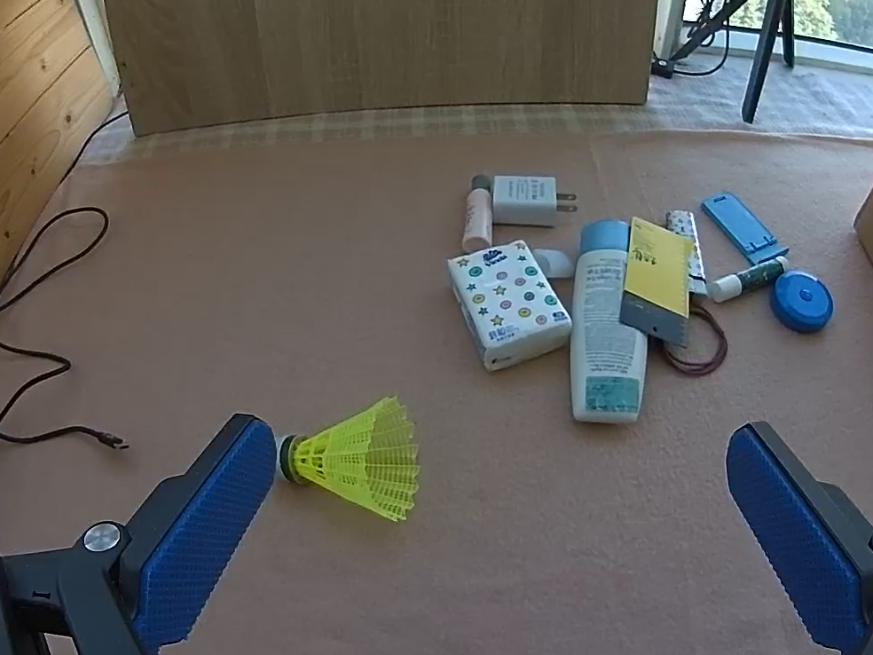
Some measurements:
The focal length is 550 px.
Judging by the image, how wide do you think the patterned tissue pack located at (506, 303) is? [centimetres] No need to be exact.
about 6 centimetres
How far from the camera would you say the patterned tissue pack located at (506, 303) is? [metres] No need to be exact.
about 0.32 metres
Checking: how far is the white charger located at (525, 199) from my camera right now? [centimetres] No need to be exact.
about 39 centimetres
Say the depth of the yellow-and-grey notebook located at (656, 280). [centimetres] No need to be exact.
about 35 centimetres
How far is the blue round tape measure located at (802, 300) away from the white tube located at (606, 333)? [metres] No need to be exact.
about 0.16 metres
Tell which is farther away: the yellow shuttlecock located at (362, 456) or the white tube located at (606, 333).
the white tube
